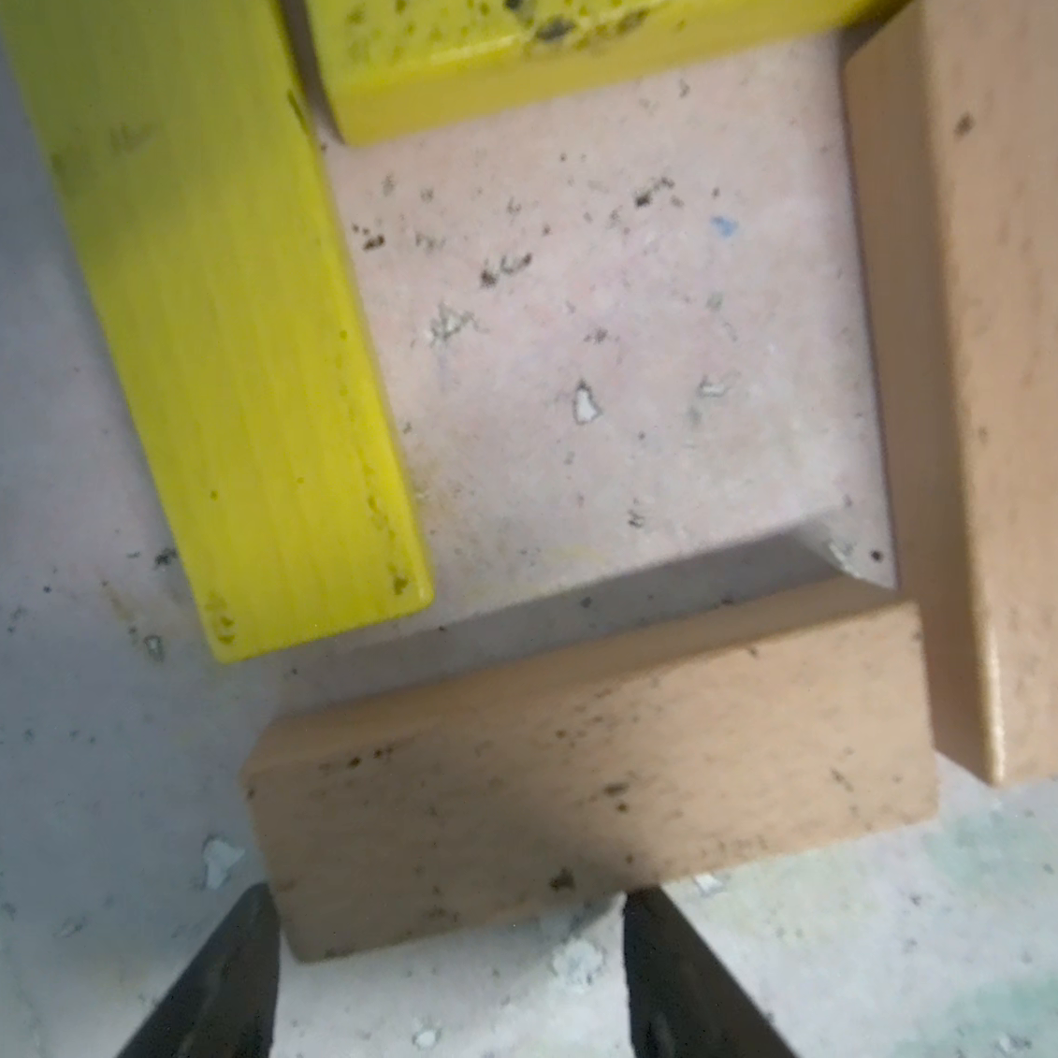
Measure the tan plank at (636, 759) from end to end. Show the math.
Physical size ≈ 8.6 cm
Edges: (264, 853), (923, 687)
Apparent size = √((923 - 264)² + (853 - 687)²) = 680 px
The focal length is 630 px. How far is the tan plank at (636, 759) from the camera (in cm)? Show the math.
Distance = focal length · physical size / apparent size = 630 · 8.6 / 680 = 8.0 cm
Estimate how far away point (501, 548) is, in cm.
8.9
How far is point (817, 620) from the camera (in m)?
0.08
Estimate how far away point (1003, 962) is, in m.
0.10
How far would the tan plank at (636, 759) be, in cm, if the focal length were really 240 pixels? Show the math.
Distance = focal length · physical size / apparent size = 240 · 8.6 / 680 = 3.0 cm
